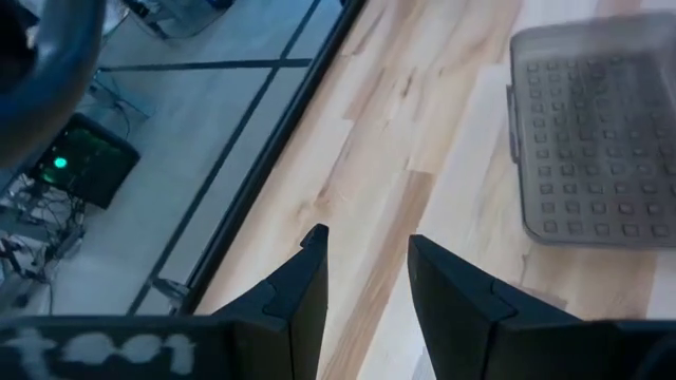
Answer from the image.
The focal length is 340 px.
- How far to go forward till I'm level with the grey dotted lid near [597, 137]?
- The grey dotted lid near [597, 137]: 18.1 centimetres.
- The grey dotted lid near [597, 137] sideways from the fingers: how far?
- 20.0 centimetres right, approximately.
